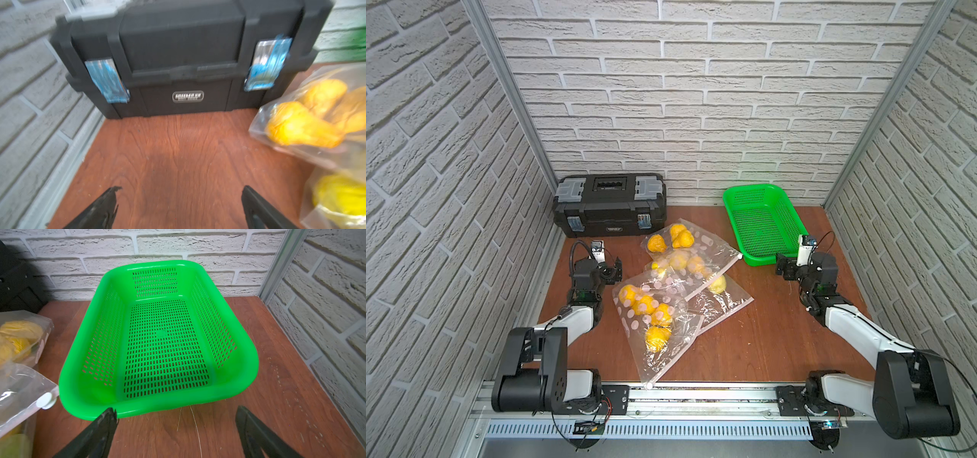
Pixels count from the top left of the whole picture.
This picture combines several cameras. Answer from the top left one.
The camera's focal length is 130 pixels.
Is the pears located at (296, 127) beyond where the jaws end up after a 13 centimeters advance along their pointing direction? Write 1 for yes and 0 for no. 0
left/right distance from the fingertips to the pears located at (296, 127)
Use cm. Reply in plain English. The horizontal offset in the image from the tool tip to the pears located at (296, 127) is 17.1 centimeters to the right.
